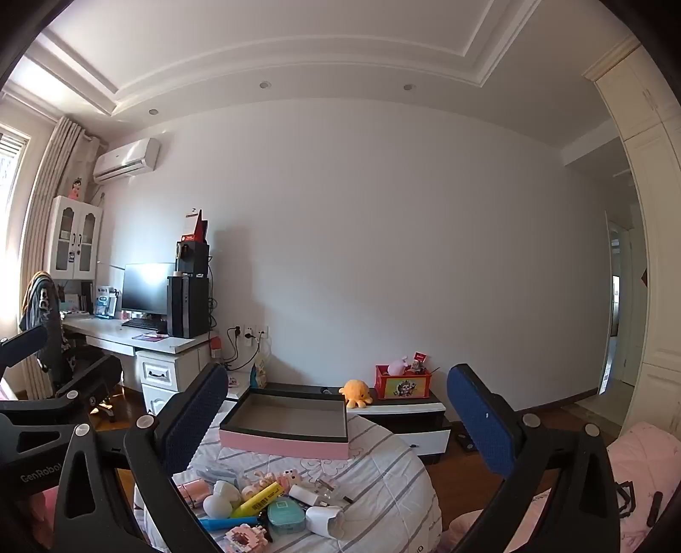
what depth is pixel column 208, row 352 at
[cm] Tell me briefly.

Pixel column 208, row 352 lies at roughly 153.0 cm from the camera.

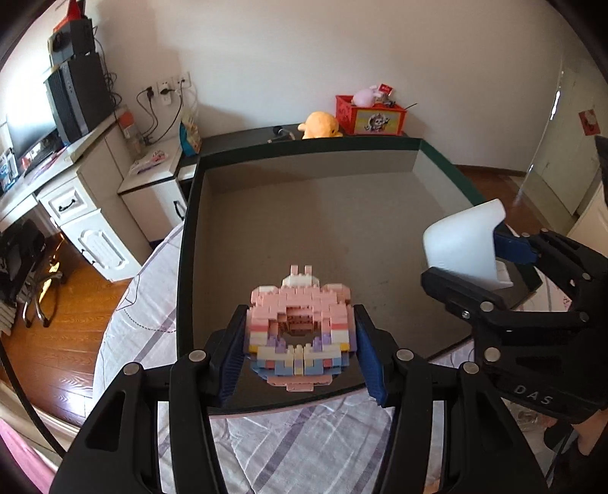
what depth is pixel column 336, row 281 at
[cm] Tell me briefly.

Pixel column 336, row 281 lies at roughly 18.8 cm from the camera.

